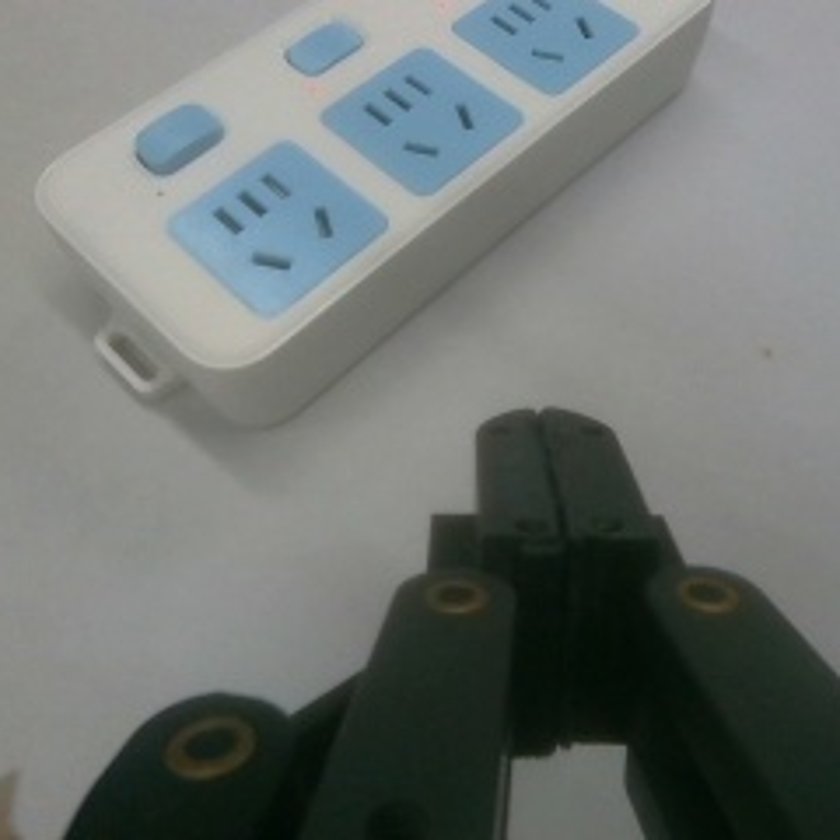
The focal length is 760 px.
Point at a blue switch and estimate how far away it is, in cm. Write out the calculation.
Pixel: (180, 134)
Opposite edges: (140, 162), (213, 114)
Apparent size = √((213 - 140)² + (162 - 114)²) = 87 px
Physical size ≈ 1.9 cm
Distance = focal length · physical size / apparent size = 760 · 1.9 / 87 = 16.6 cm
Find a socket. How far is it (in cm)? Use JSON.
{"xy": [425, 120], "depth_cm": 16.8}
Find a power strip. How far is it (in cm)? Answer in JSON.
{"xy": [278, 204], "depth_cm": 15.7}
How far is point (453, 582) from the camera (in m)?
0.07
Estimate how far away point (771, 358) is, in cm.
17.9
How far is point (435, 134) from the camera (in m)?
0.17
